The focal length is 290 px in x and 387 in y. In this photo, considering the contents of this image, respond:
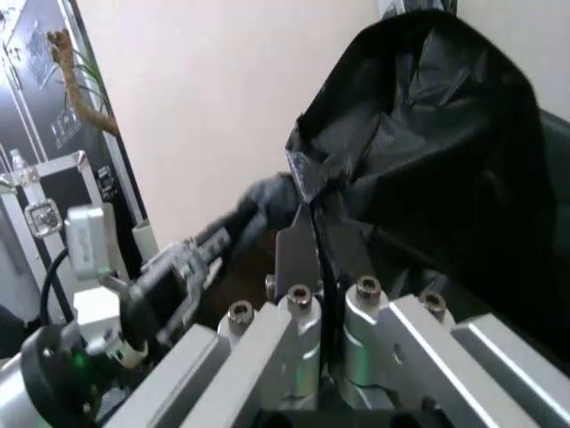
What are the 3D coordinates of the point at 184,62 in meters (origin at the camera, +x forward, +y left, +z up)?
(0.490, 0.164, 0.193)

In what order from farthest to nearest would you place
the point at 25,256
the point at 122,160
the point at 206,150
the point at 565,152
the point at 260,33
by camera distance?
the point at 122,160
the point at 25,256
the point at 206,150
the point at 260,33
the point at 565,152

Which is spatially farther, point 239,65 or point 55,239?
point 55,239

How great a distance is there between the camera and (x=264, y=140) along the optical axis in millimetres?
440

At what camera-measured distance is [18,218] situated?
82.6cm

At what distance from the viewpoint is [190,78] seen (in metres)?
0.49

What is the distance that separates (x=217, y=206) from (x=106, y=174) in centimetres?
95.3

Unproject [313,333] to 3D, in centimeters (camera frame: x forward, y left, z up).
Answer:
(8.5, -1.0, -2.6)

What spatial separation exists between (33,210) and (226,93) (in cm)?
77.0

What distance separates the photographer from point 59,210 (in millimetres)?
892

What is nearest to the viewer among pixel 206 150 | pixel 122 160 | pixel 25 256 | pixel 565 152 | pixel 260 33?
pixel 565 152

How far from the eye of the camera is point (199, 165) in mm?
535

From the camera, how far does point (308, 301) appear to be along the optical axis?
86 mm

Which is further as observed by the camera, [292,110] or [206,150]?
[206,150]

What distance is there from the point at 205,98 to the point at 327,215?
16.41 inches

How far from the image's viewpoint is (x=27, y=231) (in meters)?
0.84

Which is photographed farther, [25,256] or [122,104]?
[25,256]

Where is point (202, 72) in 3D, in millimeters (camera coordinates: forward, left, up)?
(475, 130, 175)

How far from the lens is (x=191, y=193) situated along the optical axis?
571 millimetres

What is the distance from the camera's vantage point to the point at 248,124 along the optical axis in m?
0.45

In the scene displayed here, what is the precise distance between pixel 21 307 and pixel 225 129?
0.90 m

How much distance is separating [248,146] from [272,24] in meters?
0.14

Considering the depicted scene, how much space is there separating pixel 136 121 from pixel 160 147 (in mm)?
78
